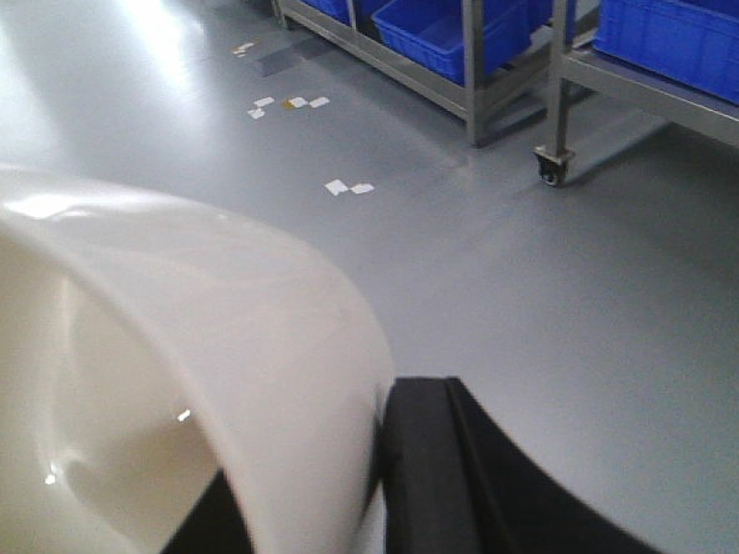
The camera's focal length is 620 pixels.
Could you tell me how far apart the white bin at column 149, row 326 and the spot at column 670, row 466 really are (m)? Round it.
1.2 meters.
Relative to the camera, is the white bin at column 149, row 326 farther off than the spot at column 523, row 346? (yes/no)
No.
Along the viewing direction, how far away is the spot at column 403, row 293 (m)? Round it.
1.5 meters.
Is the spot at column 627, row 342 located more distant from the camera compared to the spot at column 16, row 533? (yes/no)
Yes.
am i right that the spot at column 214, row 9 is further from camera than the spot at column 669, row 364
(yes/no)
Yes.
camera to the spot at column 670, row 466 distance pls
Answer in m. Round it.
1.1 meters.
